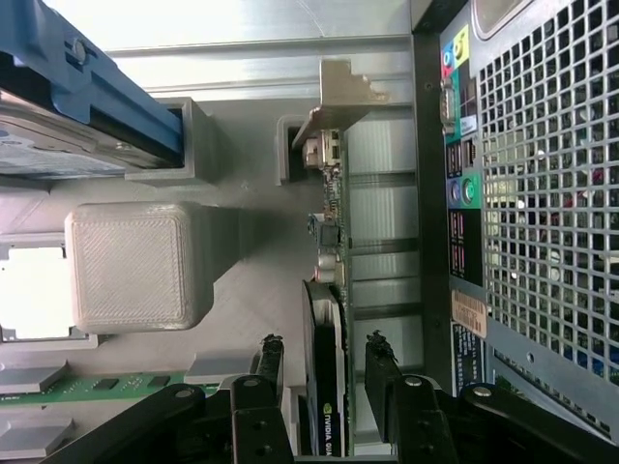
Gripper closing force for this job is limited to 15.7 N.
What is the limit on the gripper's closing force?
15.7 N
Check which of the spot at (447, 121) and the spot at (604, 396) is farther from the camera. Format: JSON
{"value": "spot at (447, 121)"}
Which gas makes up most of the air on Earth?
Nitrogen
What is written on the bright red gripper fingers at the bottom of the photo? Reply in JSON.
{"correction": "The gripper fingers are black, not bright red", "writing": "none that can be seen on them"}
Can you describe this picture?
A black gripper reaches toward a graphics card standing on edge in a grey holder, with other computer parts on the left and a computer case with a metal grille on the right.
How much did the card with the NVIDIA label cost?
The photo doesn't show what the card cost, so I can't tell.
